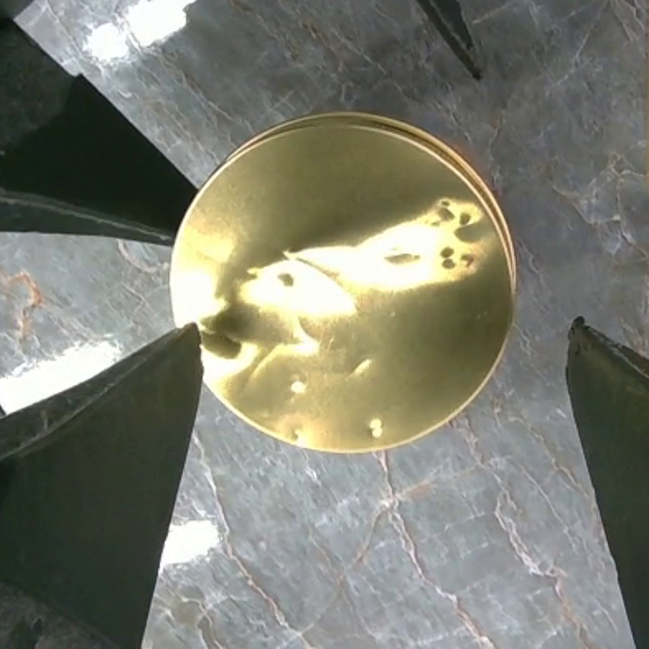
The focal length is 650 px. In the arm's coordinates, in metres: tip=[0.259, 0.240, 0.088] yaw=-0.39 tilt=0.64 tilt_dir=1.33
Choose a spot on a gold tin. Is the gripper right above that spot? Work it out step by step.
Gold tin: at (346, 269)
Spot straight below the gripper: (384, 344)
Offset right in the picture ≈ -0.009 m
Offset up in the picture ≈ 0.018 m
Picture right, in the arm's axes = (cos(yaw), sin(yaw)) = (cos(-0.39), sin(-0.39)) = (0.925, -0.380)
Picture up, in the arm's axes = (-sin(yaw), cos(yaw)) = (0.380, 0.925)
Move = offset right · picture right + offset up · picture up = -0.009 · (0.925, -0.380) + 0.018 · (0.380, 0.925) = (-0.001, 0.020) m
Target = tip + move = (0.259, 0.240) + (-0.001, 0.020) = (0.258, 0.260) m
Distance to move = √((-0.001)² + 0.020²) = 0.02002 m
Lined up (within 0.02 m)? 0.02002 ≥ 0.02, so no
